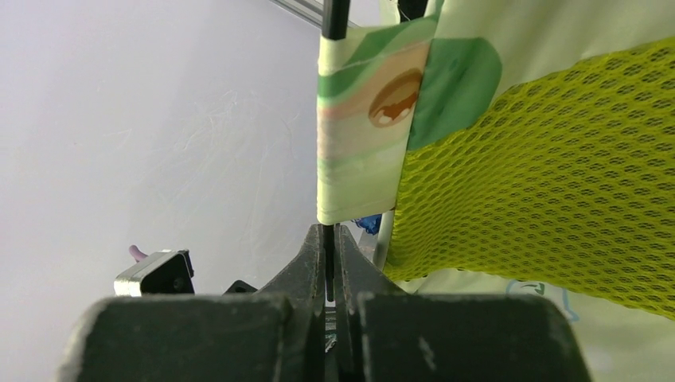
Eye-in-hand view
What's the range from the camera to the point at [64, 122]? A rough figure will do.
53 centimetres
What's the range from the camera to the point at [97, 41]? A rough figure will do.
52 centimetres
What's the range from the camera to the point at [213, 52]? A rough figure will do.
58 centimetres
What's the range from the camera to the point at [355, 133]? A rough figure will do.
10 centimetres
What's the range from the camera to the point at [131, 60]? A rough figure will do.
54 centimetres
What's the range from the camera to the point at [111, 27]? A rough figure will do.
52 centimetres
